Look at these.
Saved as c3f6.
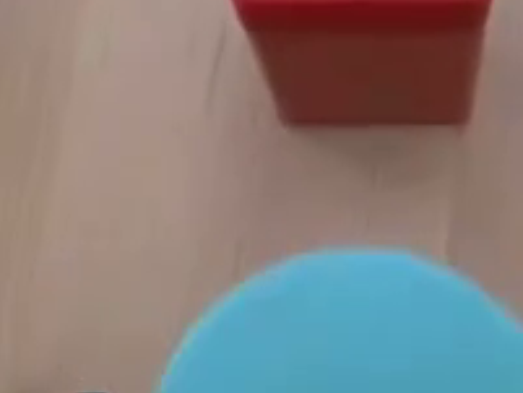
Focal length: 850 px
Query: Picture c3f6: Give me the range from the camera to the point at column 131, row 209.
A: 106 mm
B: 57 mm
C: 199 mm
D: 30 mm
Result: C
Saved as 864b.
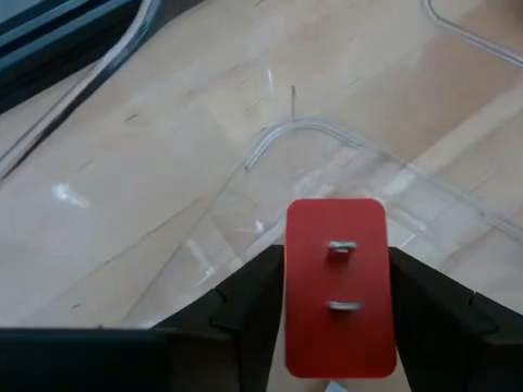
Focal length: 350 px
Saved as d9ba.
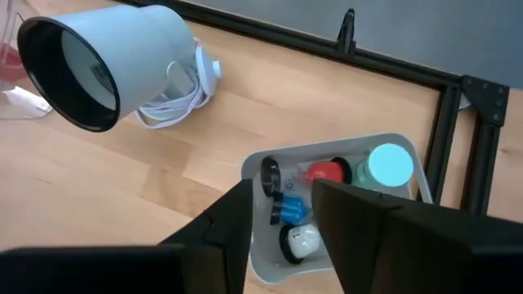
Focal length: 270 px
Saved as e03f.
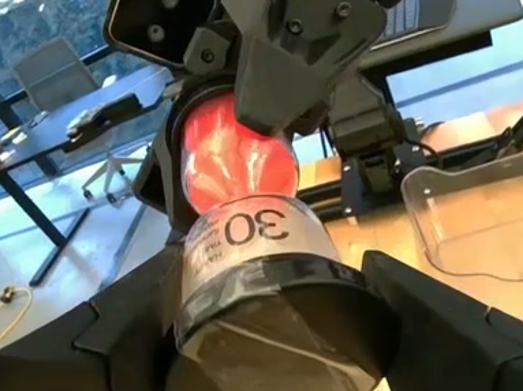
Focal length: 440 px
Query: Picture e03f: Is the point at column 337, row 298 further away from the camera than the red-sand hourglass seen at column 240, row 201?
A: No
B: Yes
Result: A
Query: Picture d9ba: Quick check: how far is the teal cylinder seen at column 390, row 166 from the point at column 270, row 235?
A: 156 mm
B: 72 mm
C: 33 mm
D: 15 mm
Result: A
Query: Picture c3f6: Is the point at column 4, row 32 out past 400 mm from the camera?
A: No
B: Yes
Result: A
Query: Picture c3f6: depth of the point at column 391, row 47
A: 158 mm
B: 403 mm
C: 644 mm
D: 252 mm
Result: A
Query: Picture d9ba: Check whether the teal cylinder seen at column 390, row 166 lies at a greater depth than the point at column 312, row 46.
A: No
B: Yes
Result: A
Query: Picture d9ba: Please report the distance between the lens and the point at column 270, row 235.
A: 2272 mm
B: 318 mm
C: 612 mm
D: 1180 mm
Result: B
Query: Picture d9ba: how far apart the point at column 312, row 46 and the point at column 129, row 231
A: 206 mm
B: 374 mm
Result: B
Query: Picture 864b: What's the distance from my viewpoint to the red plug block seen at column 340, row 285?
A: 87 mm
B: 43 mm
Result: A
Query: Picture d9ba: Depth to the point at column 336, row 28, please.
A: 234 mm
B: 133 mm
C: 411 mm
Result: C
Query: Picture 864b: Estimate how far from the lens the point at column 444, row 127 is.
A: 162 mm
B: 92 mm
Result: A
